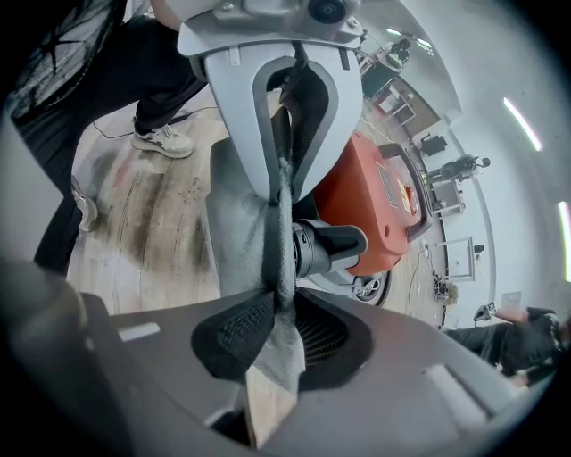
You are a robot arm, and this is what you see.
Operator: At what distance from the camera does the surface at (247, 246) appear? Report lengths in m.
Robot: around 0.107 m
Operator: From this vantage point, how far off is the surface at (381, 268)? Report lengths in m.
Robot: around 0.152 m
Operator: Who's farther from the camera here, the surface at (368, 170) or the surface at (408, 211)?
Robot: the surface at (408, 211)
Operator: Depth ordering question: the surface at (208, 132) in front of the surface at (168, 261) relative to the camera?
Robot: no
Operator: I want to know how far the surface at (372, 177) is from the camera. Report lengths in m.
Robot: around 0.128 m
